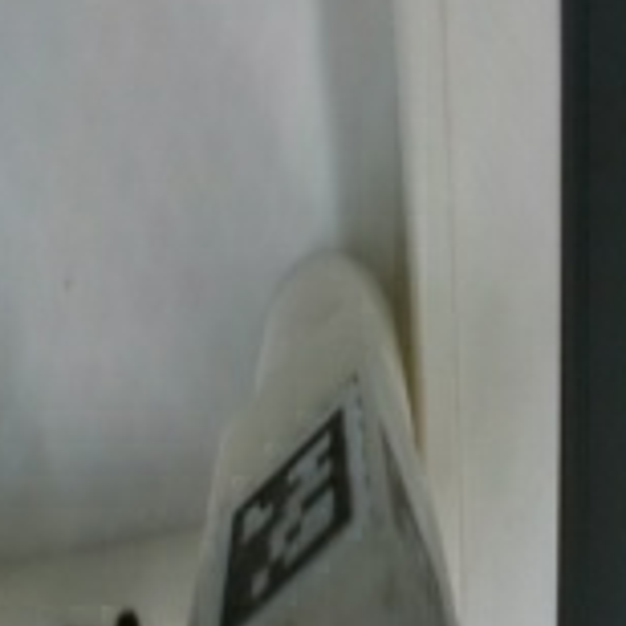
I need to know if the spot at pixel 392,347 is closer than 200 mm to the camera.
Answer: Yes
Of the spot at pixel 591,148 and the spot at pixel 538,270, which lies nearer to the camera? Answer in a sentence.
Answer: The closer one is the spot at pixel 538,270.
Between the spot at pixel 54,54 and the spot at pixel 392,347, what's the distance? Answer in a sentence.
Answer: They're about 79 mm apart.
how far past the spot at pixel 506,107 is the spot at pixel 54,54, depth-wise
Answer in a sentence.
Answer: It's 28 mm deeper.
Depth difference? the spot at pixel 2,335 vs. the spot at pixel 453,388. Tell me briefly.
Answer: Around 28 mm deeper.
